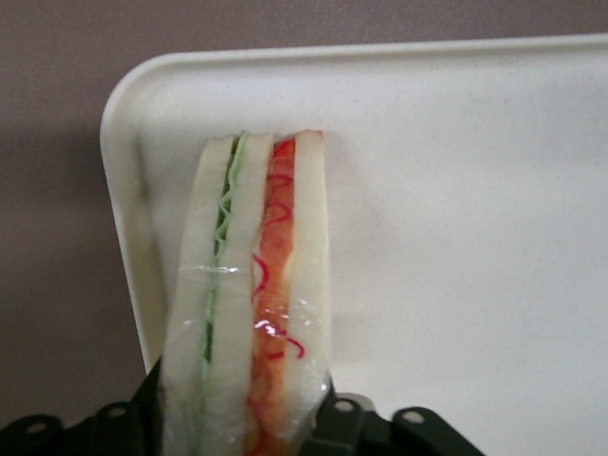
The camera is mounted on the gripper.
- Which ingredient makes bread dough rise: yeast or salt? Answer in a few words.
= Yeast.
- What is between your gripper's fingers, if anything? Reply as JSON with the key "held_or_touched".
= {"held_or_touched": "wrapped sandwich"}
- is the spot at pixel <475, 223> more distant from the lens than the sandwich seen at <253, 294>
True or false?
= true
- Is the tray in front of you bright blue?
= No, it's off-white.
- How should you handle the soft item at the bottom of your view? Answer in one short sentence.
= Grip it gently so its soft layers don't get squashed.
- Q: distance between the sandwich seen at <253, 294> and the spot at pixel <14, 292> in inches? No need to be exact. Just the number.
= 5
